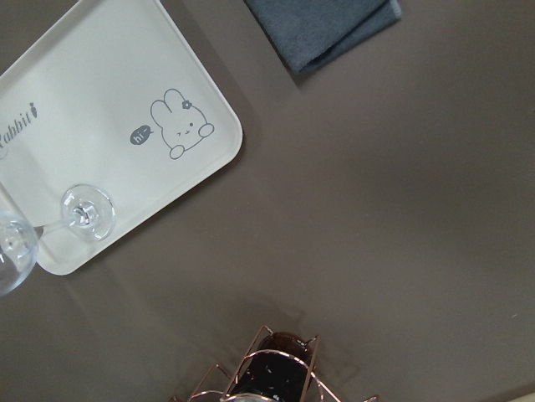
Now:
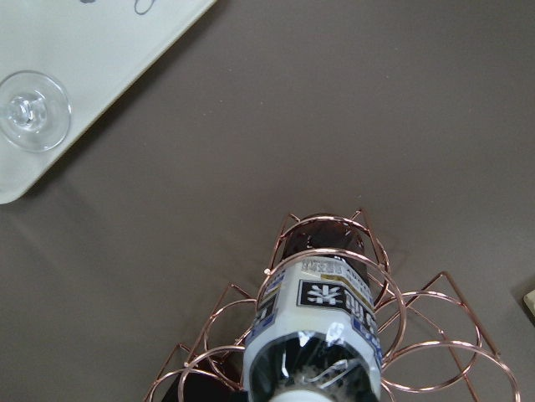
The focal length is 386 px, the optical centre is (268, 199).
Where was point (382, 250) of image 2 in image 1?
[338, 361]
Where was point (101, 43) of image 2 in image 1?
[143, 174]
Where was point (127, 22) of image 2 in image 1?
[163, 162]
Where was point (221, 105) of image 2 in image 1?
[225, 231]
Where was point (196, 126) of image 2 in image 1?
[205, 243]
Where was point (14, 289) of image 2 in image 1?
[59, 331]
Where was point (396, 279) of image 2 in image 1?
[347, 385]
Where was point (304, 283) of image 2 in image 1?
out of view
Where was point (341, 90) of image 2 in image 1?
[320, 236]
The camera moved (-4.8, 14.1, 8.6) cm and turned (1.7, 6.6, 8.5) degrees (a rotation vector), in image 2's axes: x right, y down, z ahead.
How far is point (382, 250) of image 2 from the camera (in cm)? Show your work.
Same point in image 1: (338, 361)
Lens distortion: small
With the camera's turn undone = (338, 361) rotated by (-1.7, -6.6, -8.5) degrees = (317, 363)
Shift in y = 363 - 250 = 113 px
Pixels from centre = 363 - 199 = 164 px
Depth = (focal length * move down - pixels from centre * move ahead) / shift = (386 * 14.1 - 164 * 8.6) / 113 = (5442.6 - 1410.4) / 113 = 4032.2 / 113 = 35.7 cm
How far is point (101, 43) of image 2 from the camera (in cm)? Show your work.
Same point in image 1: (143, 174)
Lens distortion: small
With the camera's turn undone = (143, 174) rotated by (-1.7, -6.6, -8.5) degrees = (90, 208)
Shift in y = 208 - 43 = 165 px
Pixels from centre = 208 - 199 = 9 px
Depth = (focal length * move down - pixels from centre * move ahead) / shift = (386 * 14.1 - 9 * 8.6) / 165 = (5442.6 - 77.4) / 165 = 5365.2 / 165 = 32.5 cm
